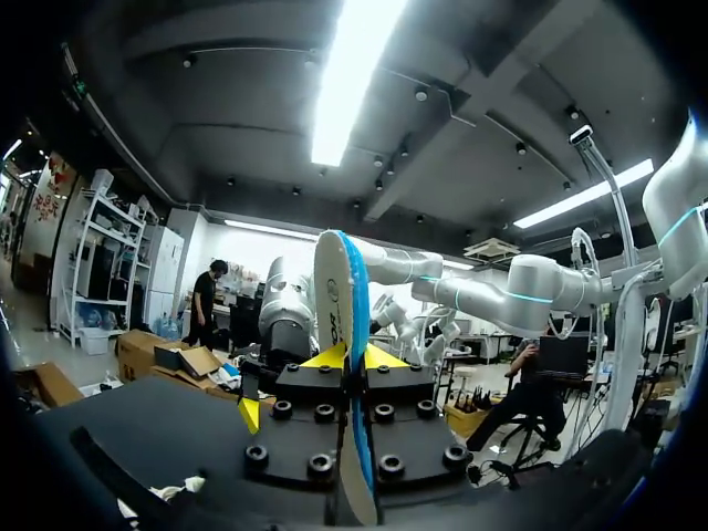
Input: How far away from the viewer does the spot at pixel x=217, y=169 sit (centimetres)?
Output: 372.2 centimetres.
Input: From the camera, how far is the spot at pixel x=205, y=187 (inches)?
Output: 162.5 inches.
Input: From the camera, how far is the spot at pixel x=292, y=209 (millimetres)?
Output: 4494 millimetres.
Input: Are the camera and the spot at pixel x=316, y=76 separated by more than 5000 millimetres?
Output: No.
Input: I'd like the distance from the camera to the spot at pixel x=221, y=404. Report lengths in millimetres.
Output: 506 millimetres.
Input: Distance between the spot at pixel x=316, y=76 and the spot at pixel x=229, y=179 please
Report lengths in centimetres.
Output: 304.7 centimetres.
